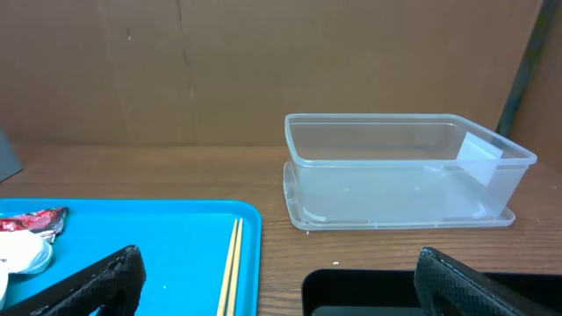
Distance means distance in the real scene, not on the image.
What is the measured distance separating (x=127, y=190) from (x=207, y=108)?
22.8cm

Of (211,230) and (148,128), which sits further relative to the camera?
(148,128)

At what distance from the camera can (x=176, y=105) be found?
0.596 meters

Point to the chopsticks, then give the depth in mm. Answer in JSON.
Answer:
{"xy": [230, 262], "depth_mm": 325}

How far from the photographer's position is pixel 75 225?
383mm

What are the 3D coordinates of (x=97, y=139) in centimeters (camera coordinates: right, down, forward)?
(-40.2, -3.9, 62.6)

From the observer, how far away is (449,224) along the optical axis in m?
0.396

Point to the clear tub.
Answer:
(396,175)

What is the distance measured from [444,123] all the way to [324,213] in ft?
0.973

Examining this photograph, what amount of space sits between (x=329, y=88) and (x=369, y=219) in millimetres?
300

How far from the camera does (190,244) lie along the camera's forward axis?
35.5 cm

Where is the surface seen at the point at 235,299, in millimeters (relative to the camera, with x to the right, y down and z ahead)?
(-43, 143, 284)

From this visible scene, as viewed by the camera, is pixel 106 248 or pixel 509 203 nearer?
pixel 106 248

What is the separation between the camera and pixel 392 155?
53.0 centimetres

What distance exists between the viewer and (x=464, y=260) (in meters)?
0.343

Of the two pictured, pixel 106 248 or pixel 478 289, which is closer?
pixel 478 289

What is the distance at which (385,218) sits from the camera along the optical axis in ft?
1.302

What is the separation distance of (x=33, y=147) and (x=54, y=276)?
17.51 inches

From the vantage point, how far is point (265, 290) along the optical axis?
0.300m
